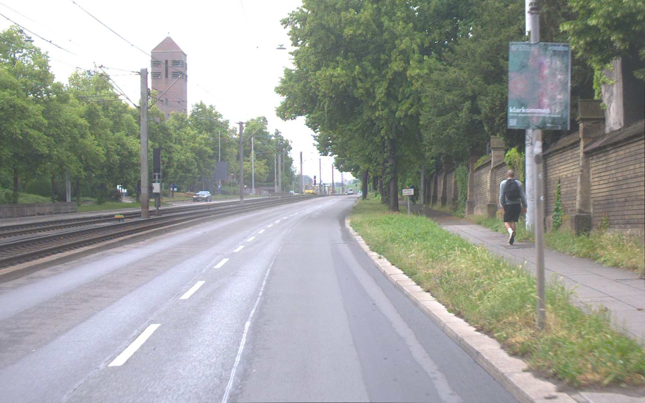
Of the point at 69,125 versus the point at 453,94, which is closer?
the point at 453,94

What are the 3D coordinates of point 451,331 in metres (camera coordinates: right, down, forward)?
(1.40, 1.43, 12.32)

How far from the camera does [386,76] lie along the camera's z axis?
5594 centimetres

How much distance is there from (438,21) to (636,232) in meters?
37.2

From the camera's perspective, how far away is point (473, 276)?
56.6ft

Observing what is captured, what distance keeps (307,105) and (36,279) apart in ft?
133

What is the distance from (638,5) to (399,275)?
6.01 m

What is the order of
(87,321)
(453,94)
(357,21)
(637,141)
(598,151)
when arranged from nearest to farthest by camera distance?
(87,321) → (637,141) → (598,151) → (453,94) → (357,21)

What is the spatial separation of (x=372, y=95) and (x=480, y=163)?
716 centimetres

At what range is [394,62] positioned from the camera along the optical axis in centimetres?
5549

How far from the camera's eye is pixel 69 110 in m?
79.6

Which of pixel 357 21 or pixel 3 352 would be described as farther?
pixel 357 21

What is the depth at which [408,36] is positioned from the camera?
55123mm

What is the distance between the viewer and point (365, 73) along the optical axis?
182ft

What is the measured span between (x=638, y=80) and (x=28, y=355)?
14.9 meters

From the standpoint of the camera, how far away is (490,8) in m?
50.5

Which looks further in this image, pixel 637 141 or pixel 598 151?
pixel 598 151

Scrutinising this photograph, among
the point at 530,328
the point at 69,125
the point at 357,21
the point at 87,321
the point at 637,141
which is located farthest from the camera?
the point at 69,125

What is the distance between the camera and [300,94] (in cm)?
6017

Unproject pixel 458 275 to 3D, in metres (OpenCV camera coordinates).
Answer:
(2.15, 1.21, 17.87)

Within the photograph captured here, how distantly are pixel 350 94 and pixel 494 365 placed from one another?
46762 millimetres

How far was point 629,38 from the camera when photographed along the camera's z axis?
1913 centimetres

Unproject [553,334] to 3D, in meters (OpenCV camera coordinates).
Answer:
(2.14, 1.25, 10.55)
